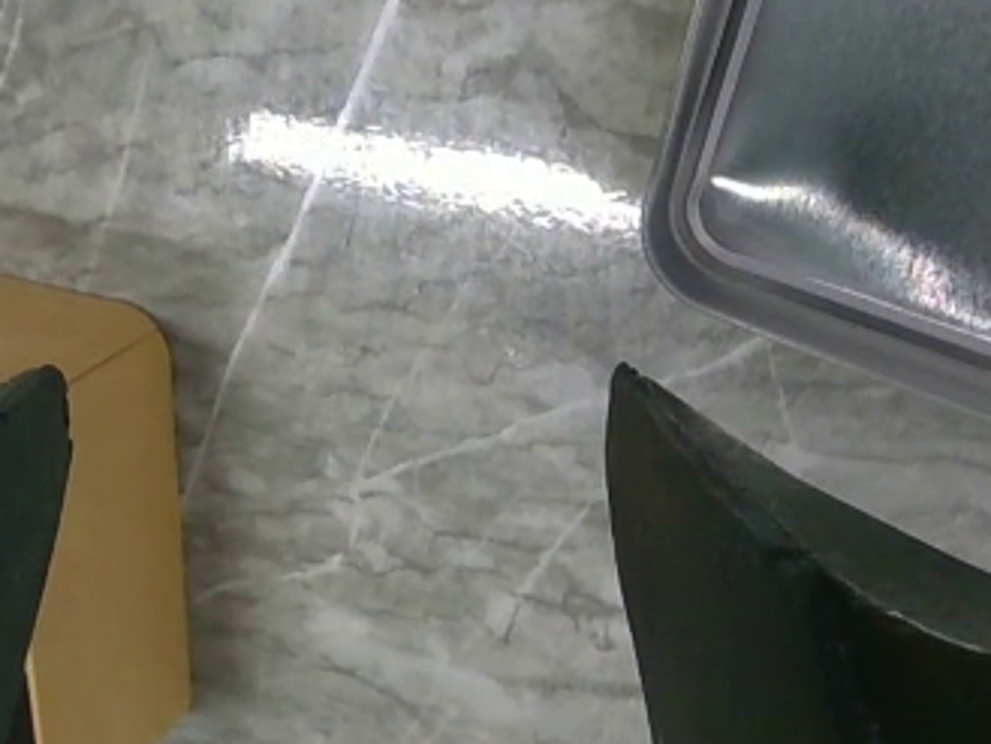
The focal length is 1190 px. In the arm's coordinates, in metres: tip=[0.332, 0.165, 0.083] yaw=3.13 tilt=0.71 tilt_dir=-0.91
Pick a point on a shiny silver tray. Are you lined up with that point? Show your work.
Shiny silver tray: at (989, 155)
Where the gripper would land if it went straight down: (536, 237)
Gap right in the image ≈ 0.069 m
Gap up in the image ≈ 0.024 m
Image right, in the arm's axes = (cos(yaw), sin(yaw)) = (cos(3.13), sin(3.13)) = (-1.000, 0.012)
Image up, in the arm's axes = (-sin(yaw), cos(yaw)) = (-0.012, -1.000)
Move = gap right × image right + gap up × image up = 0.069 × (-1.000, 0.012) + 0.024 × (-0.012, -1.000) = (-0.069, -0.023) m
Goal = tip + move = (0.332, 0.165) + (-0.069, -0.023) = (0.263, 0.142) m
Length of the move = √((-0.069)² + (-0.023)²) = 0.073 m
Lined up (within 0.02 m)? 0.073 ≥ 0.02, so no
